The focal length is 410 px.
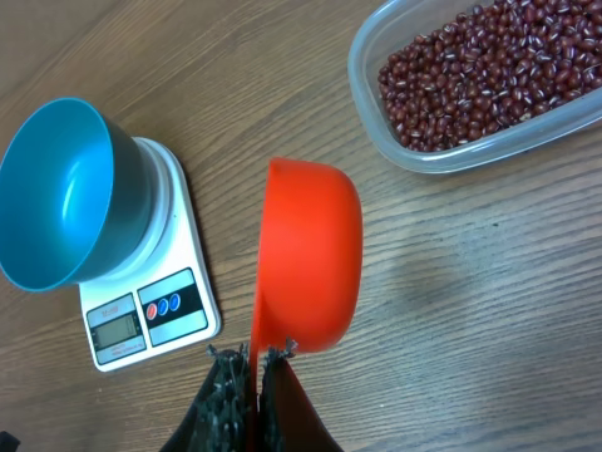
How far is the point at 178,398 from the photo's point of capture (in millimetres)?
358

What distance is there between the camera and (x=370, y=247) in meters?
0.311

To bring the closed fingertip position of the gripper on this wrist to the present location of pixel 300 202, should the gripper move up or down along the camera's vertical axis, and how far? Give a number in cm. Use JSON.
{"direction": "up", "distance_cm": 4.1}

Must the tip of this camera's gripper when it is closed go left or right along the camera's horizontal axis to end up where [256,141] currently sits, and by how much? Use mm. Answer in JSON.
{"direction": "left", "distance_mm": 32}

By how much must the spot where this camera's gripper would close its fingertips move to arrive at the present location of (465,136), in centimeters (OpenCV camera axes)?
(10.5, -8.7, 15.4)

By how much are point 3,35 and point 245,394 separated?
0.624 meters

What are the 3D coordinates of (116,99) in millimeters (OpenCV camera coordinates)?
(-219, -149, 460)

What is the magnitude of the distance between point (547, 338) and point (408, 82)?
181mm

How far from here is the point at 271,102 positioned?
36.9 cm

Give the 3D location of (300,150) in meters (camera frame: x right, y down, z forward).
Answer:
(-0.002, -0.065, 0.349)

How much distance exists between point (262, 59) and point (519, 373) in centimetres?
32.3

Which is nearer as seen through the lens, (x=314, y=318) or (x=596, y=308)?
(x=314, y=318)

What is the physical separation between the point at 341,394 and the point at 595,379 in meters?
0.152

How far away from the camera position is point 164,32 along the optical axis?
0.444m

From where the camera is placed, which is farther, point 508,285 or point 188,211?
point 188,211

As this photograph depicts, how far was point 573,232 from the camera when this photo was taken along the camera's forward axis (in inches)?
10.38

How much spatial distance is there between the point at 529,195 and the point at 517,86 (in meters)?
0.071

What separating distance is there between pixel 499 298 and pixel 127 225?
274 mm

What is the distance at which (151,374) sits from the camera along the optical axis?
0.374m

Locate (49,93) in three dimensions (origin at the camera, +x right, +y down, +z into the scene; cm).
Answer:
(-34.2, -18.0, 51.9)

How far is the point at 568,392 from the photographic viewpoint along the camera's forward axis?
25.1cm

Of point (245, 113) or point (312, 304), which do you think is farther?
point (245, 113)

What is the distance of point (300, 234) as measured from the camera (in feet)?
0.356

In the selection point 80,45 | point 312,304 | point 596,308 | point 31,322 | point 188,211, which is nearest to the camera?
point 312,304

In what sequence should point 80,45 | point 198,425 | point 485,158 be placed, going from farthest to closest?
point 80,45 > point 485,158 > point 198,425

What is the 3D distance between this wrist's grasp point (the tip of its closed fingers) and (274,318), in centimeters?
1.6

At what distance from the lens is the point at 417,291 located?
294 mm
